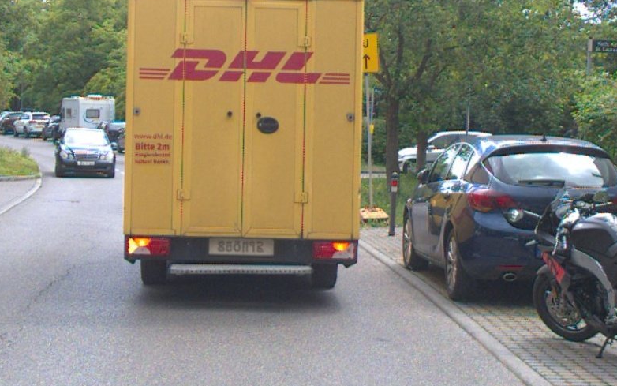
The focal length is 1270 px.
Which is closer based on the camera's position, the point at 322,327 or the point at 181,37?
the point at 322,327

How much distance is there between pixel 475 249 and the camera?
36.8 feet

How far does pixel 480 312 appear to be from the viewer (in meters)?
10.8

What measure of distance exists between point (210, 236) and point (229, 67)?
1.39 metres

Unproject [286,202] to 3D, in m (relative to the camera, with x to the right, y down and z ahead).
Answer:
(-0.19, 0.08, 10.98)

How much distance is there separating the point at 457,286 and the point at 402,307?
62 centimetres

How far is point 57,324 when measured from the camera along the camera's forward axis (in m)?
10.0

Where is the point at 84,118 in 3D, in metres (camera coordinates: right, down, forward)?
(-13.34, -4.19, 75.36)

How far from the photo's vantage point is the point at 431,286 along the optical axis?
1266cm

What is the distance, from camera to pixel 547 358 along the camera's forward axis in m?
8.70

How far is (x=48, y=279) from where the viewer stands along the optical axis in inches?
512

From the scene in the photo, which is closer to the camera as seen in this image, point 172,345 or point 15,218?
point 172,345

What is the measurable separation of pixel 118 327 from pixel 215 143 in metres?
1.77

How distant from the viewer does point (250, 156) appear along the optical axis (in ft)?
35.8

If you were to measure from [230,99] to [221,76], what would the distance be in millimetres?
205

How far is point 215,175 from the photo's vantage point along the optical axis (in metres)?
10.9

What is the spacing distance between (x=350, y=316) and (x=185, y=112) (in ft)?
7.10

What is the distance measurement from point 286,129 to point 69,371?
3449 millimetres

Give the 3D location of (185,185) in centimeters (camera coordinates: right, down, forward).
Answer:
(-105, -6, 1087)

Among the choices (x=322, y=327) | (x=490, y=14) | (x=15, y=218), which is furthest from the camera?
(x=490, y=14)

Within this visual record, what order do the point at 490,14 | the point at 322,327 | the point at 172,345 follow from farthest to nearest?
the point at 490,14 > the point at 322,327 > the point at 172,345

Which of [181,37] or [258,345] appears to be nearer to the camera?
[258,345]

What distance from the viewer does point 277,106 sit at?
10954 mm
